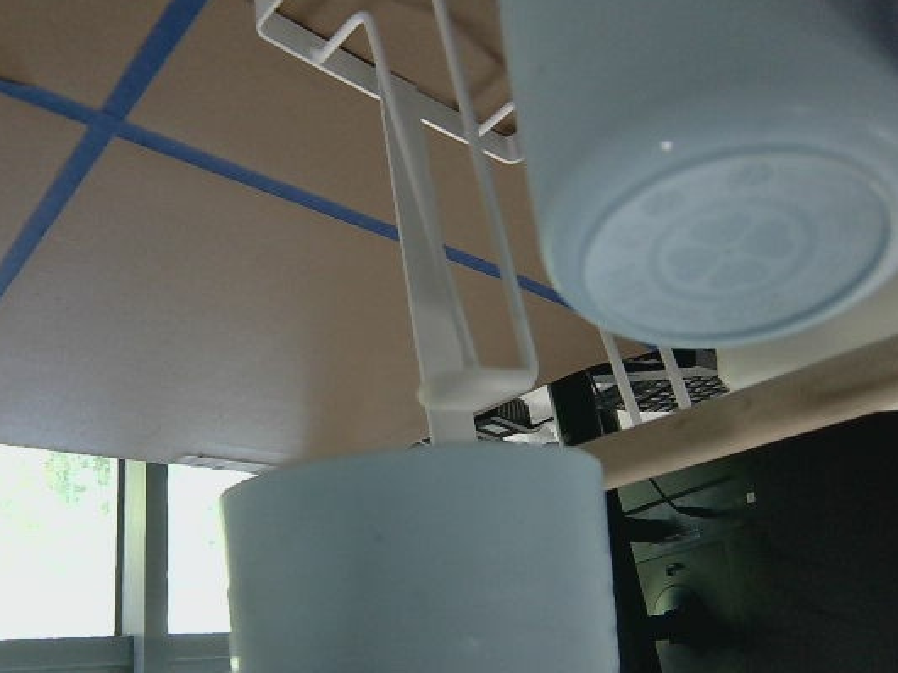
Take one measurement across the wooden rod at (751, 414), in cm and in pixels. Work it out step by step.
Actual span ≈ 1.2 cm
Opposite edges: (743, 388), (761, 442)
Span in pixels = √((761 - 743)² + (442 - 388)²) = 57 px
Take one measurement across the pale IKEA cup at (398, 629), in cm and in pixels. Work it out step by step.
Actual span ≈ 6.2 cm
Opposite edges: (232, 643), (614, 613)
Span in pixels = √((614 - 232)² + (643 - 613)²) = 383 px
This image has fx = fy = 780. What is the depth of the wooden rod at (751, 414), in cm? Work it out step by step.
Depth = focal length × actual span / span in pixels = 780 × 1.2 / 57 = 16.4 cm
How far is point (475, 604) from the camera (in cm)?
11.1
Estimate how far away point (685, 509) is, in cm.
66.5
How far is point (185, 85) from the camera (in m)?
0.294
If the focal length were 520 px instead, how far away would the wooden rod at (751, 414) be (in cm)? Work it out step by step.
Depth = focal length × actual span / span in pixels = 520 × 1.2 / 57 = 10.9 cm
